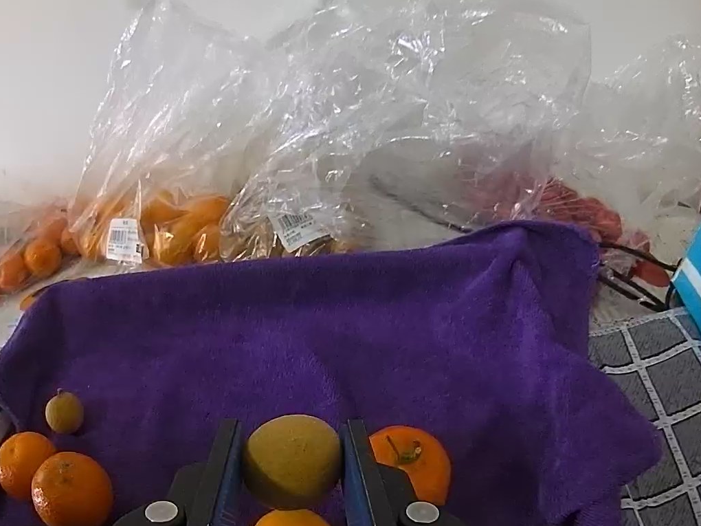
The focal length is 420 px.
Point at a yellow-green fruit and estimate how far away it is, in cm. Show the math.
Pixel: (293, 456)
Edge pixels: (292, 414), (292, 508)
Size in pixels = 508 - 414 = 94 px
Real size ≈ 2.5 cm
Distance from the camera = focal length * real size / size in pixels = 420 * 2.5 / 94 = 11.2 cm
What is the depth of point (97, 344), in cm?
27.4
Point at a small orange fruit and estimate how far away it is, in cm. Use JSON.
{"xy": [22, 453], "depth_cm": 18.2}
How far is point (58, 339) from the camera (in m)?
0.274
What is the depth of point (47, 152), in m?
0.397
